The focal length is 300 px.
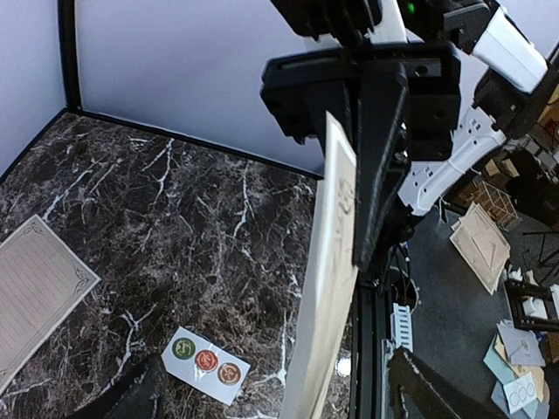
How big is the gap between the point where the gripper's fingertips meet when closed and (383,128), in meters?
0.10

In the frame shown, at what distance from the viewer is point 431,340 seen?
476mm

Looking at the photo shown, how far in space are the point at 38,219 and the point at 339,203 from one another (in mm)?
529

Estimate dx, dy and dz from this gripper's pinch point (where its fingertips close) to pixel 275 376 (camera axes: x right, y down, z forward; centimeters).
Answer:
(0.2, 18.1, 28.9)

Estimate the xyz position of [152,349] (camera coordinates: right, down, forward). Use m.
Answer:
(-0.163, 0.189, 0.357)

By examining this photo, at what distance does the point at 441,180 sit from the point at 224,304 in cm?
37.6

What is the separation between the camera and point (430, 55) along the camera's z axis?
114 millimetres

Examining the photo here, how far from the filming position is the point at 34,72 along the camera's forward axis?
17.56 inches

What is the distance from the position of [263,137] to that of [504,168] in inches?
128.44

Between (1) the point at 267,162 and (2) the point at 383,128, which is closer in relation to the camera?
(2) the point at 383,128

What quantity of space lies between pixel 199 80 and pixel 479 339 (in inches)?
32.43

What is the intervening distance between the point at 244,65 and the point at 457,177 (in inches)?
17.22

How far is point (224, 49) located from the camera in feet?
1.72

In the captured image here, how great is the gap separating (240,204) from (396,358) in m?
0.48

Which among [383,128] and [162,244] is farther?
[162,244]

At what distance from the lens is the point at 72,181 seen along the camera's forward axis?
1.560 feet

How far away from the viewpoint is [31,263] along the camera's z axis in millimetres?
359

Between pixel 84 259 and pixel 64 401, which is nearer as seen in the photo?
pixel 64 401

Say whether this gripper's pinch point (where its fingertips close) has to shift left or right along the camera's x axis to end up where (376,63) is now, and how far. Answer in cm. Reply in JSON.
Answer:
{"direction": "right", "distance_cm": 4.4}

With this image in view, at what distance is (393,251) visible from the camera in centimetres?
53.0

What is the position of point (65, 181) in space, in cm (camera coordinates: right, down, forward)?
(-38.7, -5.6, 47.0)

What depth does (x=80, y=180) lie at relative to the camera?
1.585 feet

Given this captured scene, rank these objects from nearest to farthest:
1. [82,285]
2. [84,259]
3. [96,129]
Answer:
[82,285], [84,259], [96,129]

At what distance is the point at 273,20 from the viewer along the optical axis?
18.55 inches

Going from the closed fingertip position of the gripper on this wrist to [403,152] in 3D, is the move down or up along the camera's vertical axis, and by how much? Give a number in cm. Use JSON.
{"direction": "up", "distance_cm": 8.4}

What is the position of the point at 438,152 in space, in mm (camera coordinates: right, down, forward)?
(94, -33, 151)

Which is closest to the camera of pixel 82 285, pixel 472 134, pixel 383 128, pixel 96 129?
pixel 383 128
